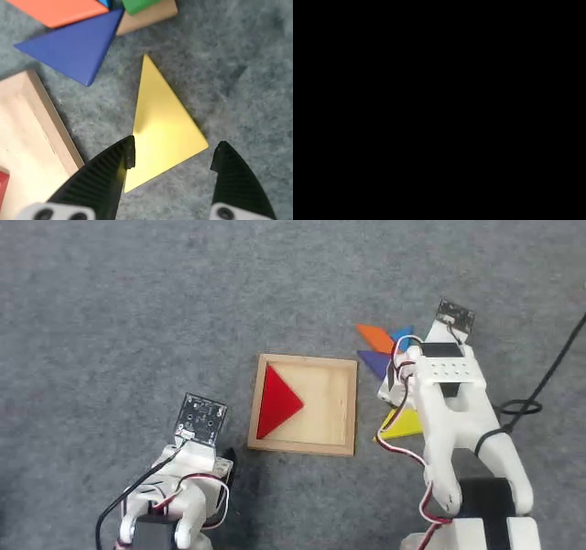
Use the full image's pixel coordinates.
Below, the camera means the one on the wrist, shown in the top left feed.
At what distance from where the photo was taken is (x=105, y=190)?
0.084 m

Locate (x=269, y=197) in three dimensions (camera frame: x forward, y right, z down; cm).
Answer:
(14.9, 8.5, 6.3)

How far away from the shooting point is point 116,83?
131 millimetres

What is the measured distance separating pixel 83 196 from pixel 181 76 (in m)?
0.084

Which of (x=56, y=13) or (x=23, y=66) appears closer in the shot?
(x=56, y=13)

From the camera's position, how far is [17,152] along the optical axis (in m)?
0.153

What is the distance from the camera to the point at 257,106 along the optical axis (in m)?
0.128

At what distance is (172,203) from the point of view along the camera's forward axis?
158mm

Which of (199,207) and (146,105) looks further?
(199,207)

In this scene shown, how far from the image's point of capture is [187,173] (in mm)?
148

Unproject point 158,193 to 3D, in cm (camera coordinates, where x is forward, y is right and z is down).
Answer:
(15.6, 0.5, 6.3)

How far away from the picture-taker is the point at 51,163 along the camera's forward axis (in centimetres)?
15.3

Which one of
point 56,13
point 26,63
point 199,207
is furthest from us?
point 199,207

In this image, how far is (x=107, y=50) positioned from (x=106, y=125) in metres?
0.050

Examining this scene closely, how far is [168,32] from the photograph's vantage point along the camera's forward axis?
11.8 centimetres

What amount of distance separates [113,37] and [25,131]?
0.092m

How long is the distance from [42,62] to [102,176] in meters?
0.077
